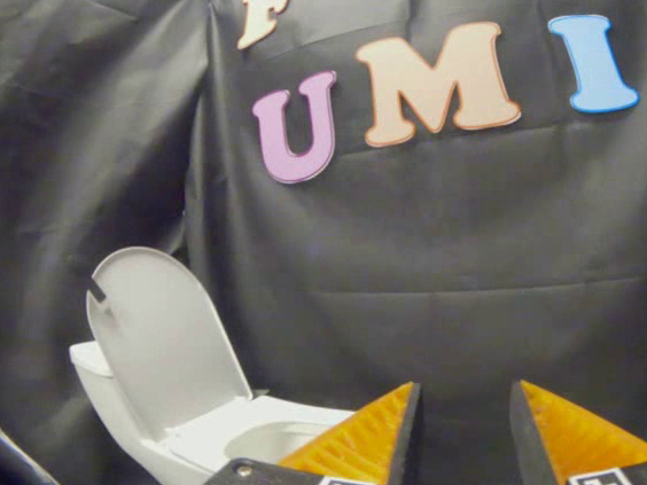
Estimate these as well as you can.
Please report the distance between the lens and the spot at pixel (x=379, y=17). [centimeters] Its depth is about 81.3 centimeters.
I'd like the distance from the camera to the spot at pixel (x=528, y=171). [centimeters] 63.9 centimeters or so.
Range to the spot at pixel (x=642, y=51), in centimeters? Approximately 47.5 centimeters.
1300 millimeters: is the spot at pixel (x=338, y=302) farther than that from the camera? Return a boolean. False
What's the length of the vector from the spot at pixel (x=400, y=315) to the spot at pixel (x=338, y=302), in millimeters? It comes to 156 millimeters.
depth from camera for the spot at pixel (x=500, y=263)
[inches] It's roughly 26.5 inches from the lens.
